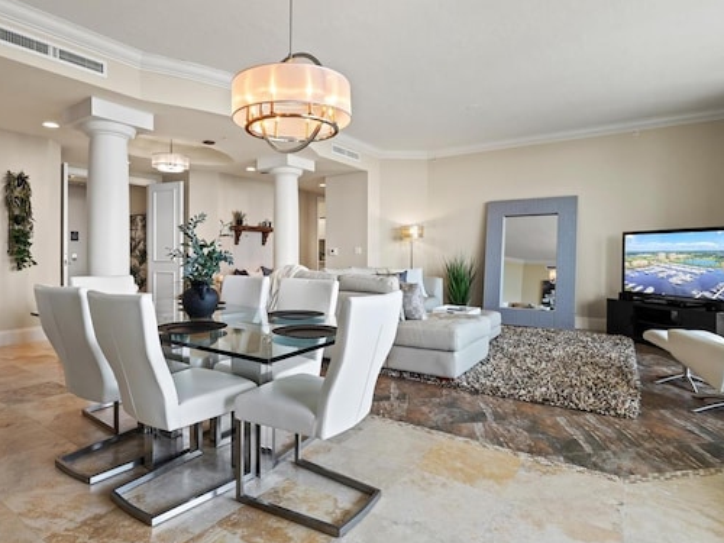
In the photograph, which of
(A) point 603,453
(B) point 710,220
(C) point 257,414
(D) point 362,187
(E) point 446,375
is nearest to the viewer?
(C) point 257,414

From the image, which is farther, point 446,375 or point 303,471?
point 446,375

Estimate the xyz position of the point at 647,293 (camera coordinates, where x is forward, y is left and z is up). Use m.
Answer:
(5.99, -3.63, -0.27)

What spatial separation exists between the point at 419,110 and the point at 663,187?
344 cm

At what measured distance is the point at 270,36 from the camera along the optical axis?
3660 millimetres

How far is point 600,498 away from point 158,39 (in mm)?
4386

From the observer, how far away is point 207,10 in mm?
3226

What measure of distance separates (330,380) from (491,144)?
6.41m

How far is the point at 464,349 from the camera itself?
3932 millimetres

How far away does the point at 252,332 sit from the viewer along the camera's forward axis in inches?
93.9

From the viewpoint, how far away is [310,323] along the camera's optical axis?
2.68 meters

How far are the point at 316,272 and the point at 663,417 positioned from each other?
3.05 m

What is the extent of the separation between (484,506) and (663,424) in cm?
176

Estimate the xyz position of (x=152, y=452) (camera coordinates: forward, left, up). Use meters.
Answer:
(2.25, 1.08, -0.93)

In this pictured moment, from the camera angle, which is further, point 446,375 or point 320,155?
point 320,155

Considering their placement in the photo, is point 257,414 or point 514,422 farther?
point 514,422

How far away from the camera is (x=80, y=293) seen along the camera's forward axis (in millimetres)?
2099

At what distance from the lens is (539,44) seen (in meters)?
3.95

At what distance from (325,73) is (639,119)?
542cm

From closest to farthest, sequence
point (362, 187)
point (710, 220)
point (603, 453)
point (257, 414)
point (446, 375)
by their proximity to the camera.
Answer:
1. point (257, 414)
2. point (603, 453)
3. point (446, 375)
4. point (710, 220)
5. point (362, 187)

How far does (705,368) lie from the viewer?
3296 mm

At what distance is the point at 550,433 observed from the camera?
2.87 m

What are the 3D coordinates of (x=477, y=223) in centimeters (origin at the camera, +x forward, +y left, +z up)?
(752, -188, 80)
